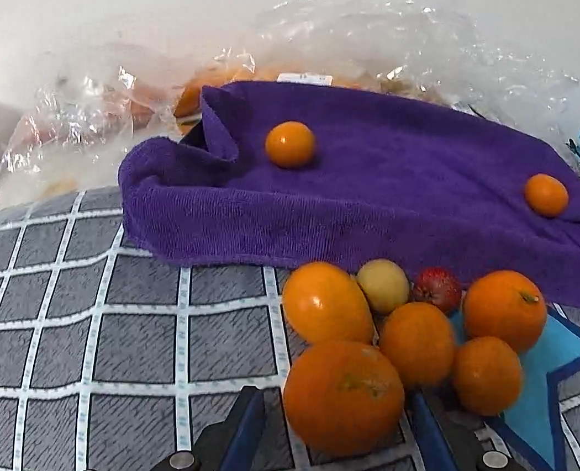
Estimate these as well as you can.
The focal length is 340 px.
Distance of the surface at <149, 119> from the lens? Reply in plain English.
Its depth is about 0.257m.
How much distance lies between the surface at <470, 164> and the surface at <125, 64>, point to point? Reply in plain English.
Around 0.339m.
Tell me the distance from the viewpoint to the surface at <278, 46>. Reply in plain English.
Roughly 0.343m.
